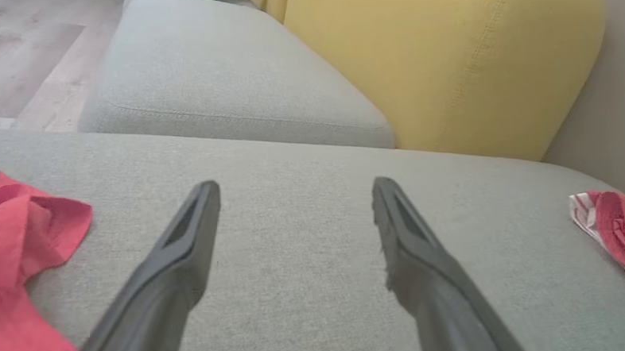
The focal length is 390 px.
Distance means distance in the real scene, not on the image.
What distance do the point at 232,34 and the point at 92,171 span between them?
0.70 m

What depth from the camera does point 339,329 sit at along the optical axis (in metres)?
0.26

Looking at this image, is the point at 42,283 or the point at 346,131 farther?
the point at 346,131

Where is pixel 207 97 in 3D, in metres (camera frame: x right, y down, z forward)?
(-0.171, -0.129, 0.626)

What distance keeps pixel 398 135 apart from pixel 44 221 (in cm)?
68.5

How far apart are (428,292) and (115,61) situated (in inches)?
30.02

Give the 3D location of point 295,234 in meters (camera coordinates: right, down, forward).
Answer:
(-0.014, 0.048, 0.320)

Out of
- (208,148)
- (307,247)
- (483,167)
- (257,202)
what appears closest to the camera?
(307,247)

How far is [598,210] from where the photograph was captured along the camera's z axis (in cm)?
42.3

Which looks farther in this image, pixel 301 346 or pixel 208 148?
pixel 208 148

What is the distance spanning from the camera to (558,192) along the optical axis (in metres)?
0.54

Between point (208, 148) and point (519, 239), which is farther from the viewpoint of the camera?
point (208, 148)

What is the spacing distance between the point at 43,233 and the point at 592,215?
53.2cm

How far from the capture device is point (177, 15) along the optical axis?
1.03 metres

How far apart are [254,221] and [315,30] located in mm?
1072

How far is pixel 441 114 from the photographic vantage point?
0.73 m

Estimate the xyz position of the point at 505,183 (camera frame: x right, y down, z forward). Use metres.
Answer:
(0.254, 0.010, 0.522)

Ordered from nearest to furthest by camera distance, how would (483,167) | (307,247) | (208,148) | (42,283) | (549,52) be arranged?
(42,283), (307,247), (208,148), (483,167), (549,52)

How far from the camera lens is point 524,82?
0.70 metres

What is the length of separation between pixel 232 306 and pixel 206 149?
22.3 cm

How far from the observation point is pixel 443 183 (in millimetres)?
471

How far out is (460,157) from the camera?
0.60m

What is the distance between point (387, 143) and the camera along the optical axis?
0.77 meters
